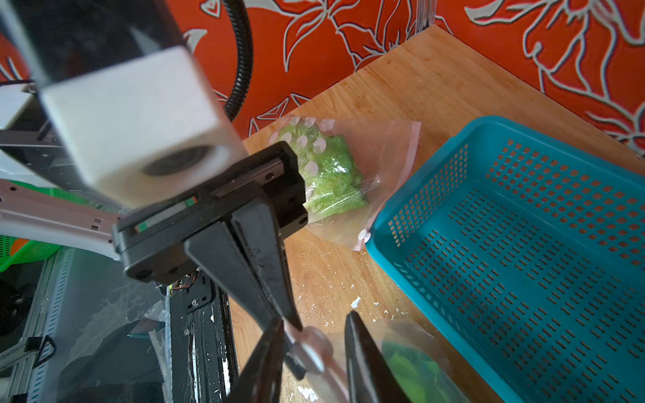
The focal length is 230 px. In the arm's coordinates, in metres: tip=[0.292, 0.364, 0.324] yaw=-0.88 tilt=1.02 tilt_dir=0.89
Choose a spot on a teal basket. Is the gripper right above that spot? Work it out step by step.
Teal basket: at (523, 243)
Where the gripper would land: (323, 326)
Offset right in the picture: about 0.230 m
Offset up in the picture: about 0.112 m
Picture right, in the arm's axes = (cos(yaw), sin(yaw)) = (cos(-0.88), sin(-0.88)) = (0.637, -0.771)
Picture up, in the arm's axes = (-sin(yaw), cos(yaw)) = (0.771, 0.637)
Move = offset right * picture right + offset up * picture up = 0.230 * (0.637, -0.771) + 0.112 * (0.771, 0.637) = (0.233, -0.106) m
Goal = tip + move = (0.292, 0.364) + (0.233, -0.106) = (0.525, 0.258) m
Distance to move = sqrt(0.233^2 + (-0.106)^2) = 0.256 m
Lined up (within 0.02 m)? 0.256 >= 0.02, so no
